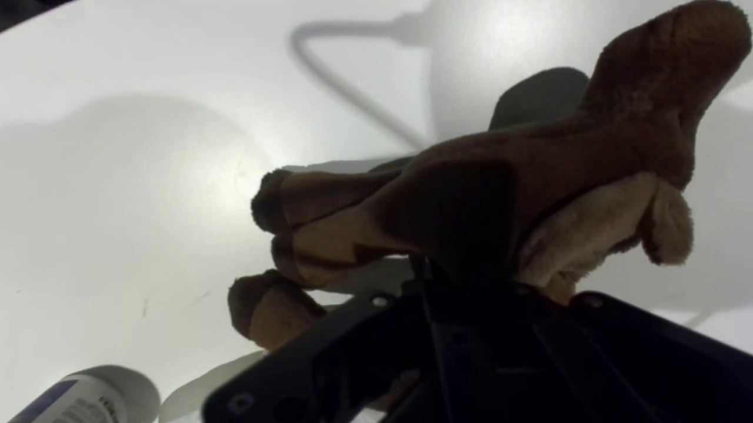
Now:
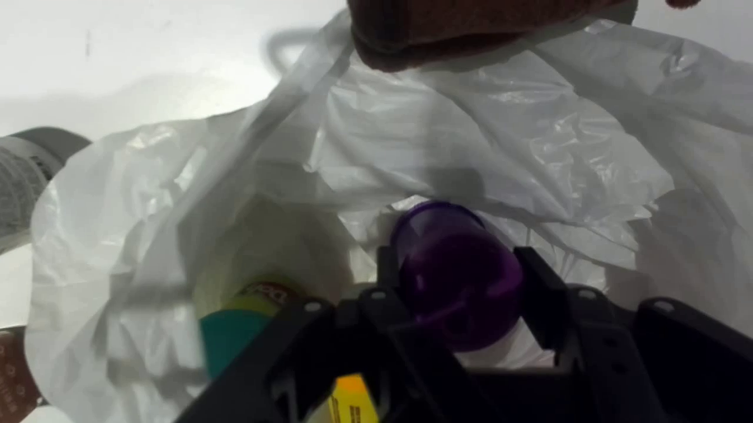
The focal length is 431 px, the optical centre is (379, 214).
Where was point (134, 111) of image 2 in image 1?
[178, 353]
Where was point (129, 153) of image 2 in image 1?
out of view
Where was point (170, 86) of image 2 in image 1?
[207, 335]
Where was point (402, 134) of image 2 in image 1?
hidden
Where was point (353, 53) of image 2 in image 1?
hidden
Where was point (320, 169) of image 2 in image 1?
hidden
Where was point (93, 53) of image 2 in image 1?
[148, 314]
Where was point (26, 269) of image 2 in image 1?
out of view
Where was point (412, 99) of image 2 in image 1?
hidden
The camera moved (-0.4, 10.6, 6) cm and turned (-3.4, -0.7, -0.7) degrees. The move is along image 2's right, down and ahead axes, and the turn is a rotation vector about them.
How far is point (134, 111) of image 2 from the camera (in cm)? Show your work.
Match in image 1: (178, 353)
Lens distortion: small
With the camera's turn undone = (178, 353) rotated by (3.4, 0.7, 0.7) degrees = (186, 322)
Parallax in y = 322 - 111 = 211 px
Pixels from centre = 322 - 214 = 108 px
Depth = (focal length * move down - pixels from centre * move ahead) / parallax = (431 * 10.6 - 108 * 6) / 211 = (4568.6 - 648) / 211 = 3920.6 / 211 = 18.6 cm
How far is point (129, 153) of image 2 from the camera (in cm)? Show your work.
Match in image 1: out of view, so can't triangulate
Depth ≈ 13.9 cm
